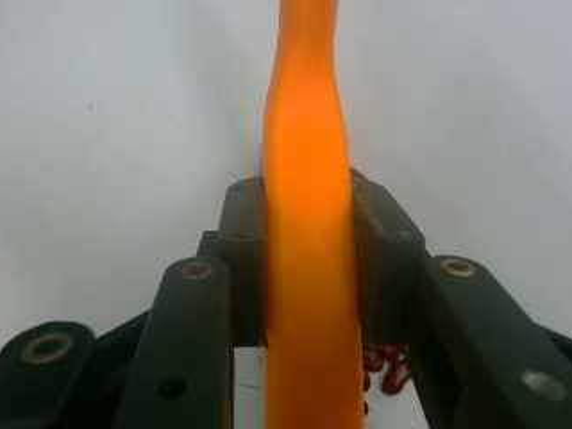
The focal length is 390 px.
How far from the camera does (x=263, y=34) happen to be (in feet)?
0.64

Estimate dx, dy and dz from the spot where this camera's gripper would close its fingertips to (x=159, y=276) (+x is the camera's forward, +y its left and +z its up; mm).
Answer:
(49, 59, -20)

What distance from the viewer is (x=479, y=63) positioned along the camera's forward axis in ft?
0.63

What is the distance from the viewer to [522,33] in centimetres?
19.7

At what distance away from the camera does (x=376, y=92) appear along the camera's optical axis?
7.34 inches

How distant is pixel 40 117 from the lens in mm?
182

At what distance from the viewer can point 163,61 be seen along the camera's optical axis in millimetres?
191

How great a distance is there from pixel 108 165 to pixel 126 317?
69 millimetres

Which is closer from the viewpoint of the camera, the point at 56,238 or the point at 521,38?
the point at 56,238

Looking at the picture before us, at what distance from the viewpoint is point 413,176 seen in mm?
175

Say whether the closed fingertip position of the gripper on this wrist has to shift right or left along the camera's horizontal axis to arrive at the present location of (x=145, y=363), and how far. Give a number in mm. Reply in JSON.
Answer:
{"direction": "left", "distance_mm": 24}

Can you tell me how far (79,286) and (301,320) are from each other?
118 mm

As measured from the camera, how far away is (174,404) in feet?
0.15

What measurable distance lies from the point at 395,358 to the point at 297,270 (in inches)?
3.33

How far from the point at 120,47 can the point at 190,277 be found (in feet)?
0.55

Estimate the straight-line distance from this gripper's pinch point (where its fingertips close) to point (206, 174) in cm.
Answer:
7.8

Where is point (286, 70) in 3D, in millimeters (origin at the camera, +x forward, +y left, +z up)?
(85, 0, 31)

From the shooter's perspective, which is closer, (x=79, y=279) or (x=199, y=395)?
(x=199, y=395)

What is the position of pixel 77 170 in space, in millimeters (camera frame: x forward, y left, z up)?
(175, 96, 20)

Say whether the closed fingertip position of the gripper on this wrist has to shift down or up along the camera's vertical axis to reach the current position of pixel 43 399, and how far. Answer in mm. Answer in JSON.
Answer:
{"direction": "down", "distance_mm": 17}

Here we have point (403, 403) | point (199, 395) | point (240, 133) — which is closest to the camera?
point (199, 395)

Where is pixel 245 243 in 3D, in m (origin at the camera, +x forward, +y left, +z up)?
(0.076, 0.008, -0.006)

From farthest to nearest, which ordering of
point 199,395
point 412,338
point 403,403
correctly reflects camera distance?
point 403,403, point 412,338, point 199,395

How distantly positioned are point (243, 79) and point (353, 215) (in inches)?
4.76

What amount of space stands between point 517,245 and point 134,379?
166 millimetres

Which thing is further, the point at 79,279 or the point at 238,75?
the point at 238,75

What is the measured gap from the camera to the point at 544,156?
0.585 feet
